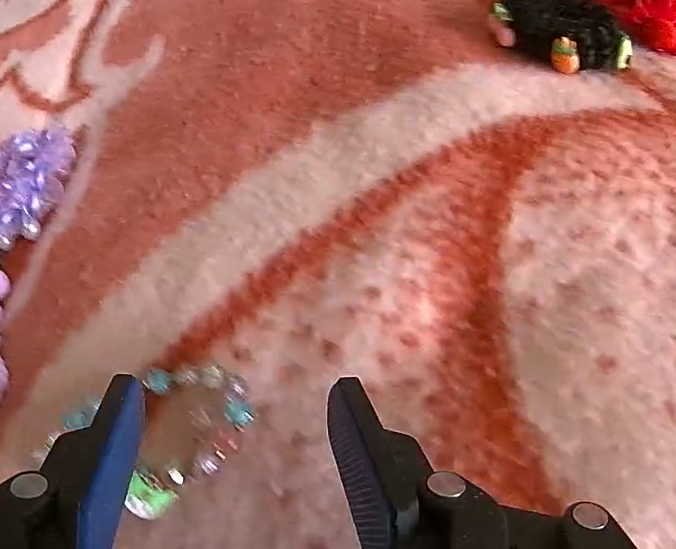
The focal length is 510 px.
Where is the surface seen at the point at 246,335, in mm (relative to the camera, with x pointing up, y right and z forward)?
(-20, -30, 167)

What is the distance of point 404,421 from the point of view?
0.138 metres

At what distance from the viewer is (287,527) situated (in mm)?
121

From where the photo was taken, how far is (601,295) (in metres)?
0.151

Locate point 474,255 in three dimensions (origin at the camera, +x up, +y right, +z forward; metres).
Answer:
(0.006, 0.046, 0.169)

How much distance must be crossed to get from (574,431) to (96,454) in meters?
0.116

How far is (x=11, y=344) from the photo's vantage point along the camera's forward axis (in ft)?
0.614

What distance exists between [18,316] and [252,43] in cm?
20.1

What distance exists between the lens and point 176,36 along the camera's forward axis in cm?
31.2

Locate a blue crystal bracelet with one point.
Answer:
[210, 408]

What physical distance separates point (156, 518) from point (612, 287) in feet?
0.511

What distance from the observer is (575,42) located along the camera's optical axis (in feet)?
0.648

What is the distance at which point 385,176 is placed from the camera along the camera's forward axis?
19.4 centimetres

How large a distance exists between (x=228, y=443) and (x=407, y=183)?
11.2 cm

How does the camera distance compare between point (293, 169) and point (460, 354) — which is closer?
point (460, 354)

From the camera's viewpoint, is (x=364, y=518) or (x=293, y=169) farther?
(x=293, y=169)

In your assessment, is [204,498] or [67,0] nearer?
[204,498]

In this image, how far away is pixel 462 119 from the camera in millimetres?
201
